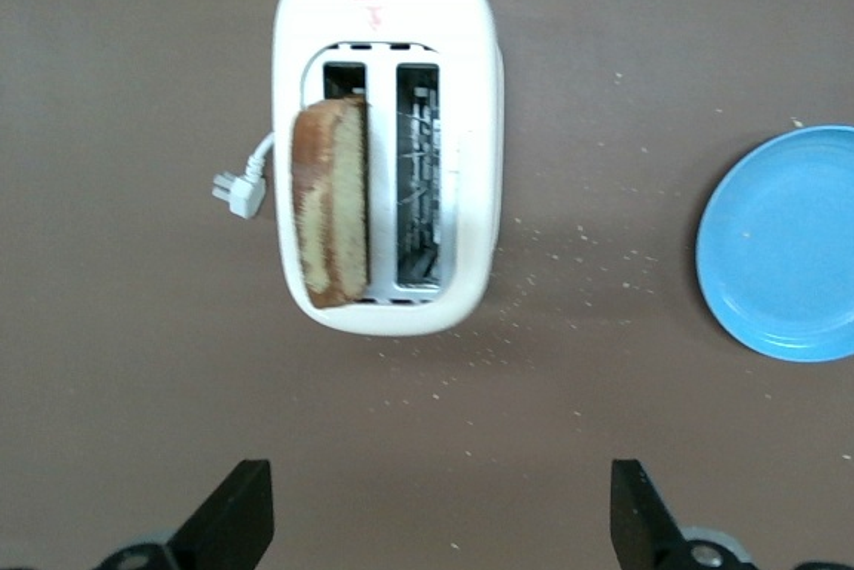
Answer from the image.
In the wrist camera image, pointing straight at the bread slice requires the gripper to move up.
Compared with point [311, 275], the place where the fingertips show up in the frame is lower.
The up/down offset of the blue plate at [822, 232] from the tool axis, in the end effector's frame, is 0.053 meters up.
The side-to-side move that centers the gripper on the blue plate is 0.301 meters right.
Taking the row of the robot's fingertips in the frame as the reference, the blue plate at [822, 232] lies above it.
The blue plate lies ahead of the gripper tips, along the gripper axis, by 0.326 meters.
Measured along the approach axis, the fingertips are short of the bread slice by 0.100 meters.
